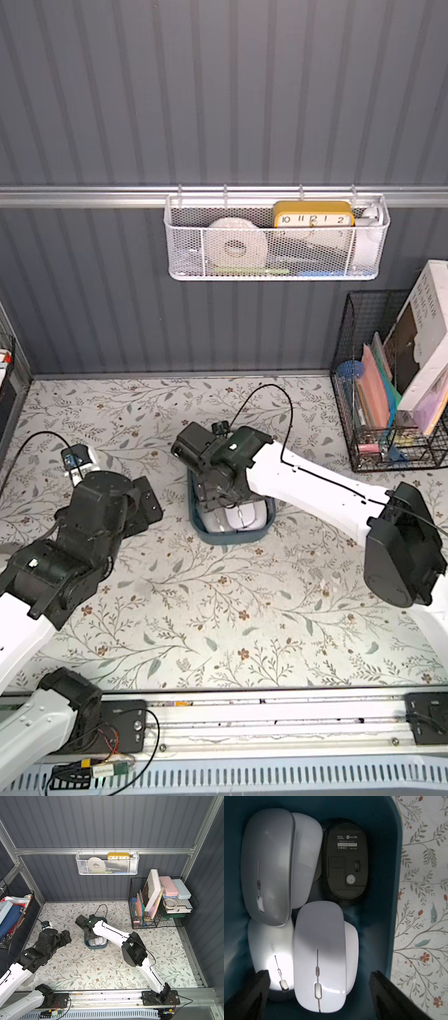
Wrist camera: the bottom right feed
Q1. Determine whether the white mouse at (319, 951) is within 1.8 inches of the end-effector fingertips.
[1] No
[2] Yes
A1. 2

